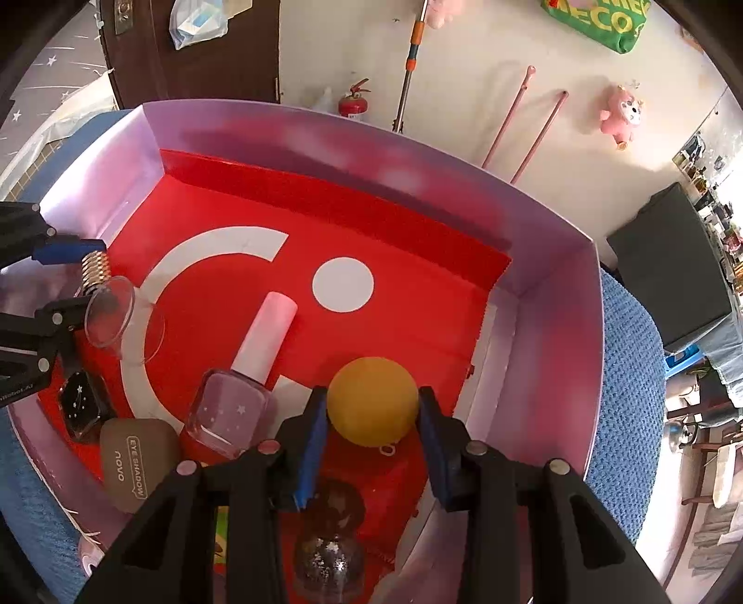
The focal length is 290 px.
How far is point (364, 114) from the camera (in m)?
1.029
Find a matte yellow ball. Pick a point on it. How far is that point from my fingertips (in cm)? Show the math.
Where the fingertips would meet: at (374, 401), depth ≈ 12.9 cm
Matte yellow ball: at (372, 395), depth ≈ 11.3 cm
Ahead = object depth − fingertip depth = 11.3 − 12.9 = -1.6 cm
Right of the fingertips ≈ -0.1 cm
Down from the fingertips ≈ -0.7 cm
Distance = √(ahead² + right² + down²) = √((-1.6)² + (-0.1)² + (-0.7)²) = 1.7 cm
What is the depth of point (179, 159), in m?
0.145
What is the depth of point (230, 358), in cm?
13.0
